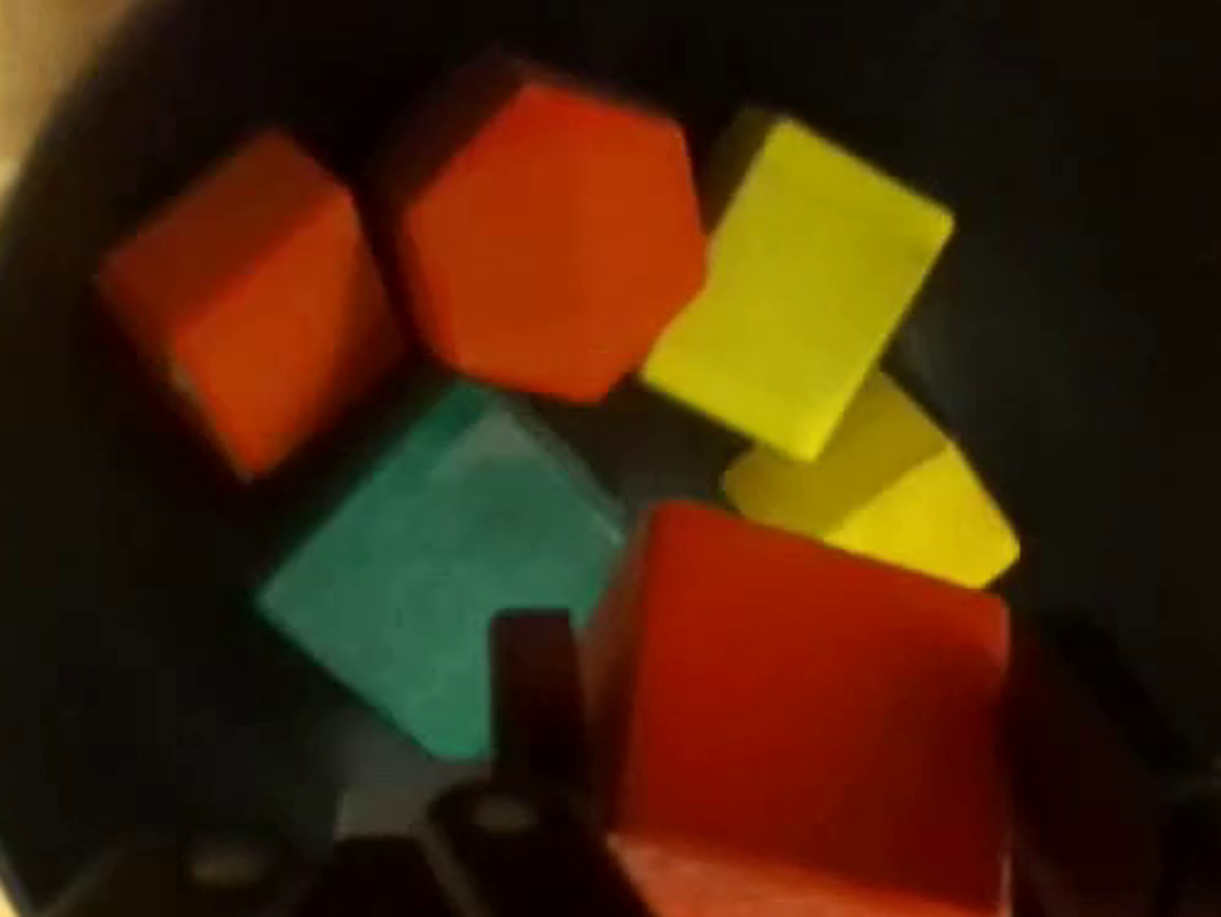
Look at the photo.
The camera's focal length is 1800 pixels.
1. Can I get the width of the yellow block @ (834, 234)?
1.0 inches
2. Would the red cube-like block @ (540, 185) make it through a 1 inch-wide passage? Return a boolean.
false
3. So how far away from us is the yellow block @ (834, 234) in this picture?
8.9 inches
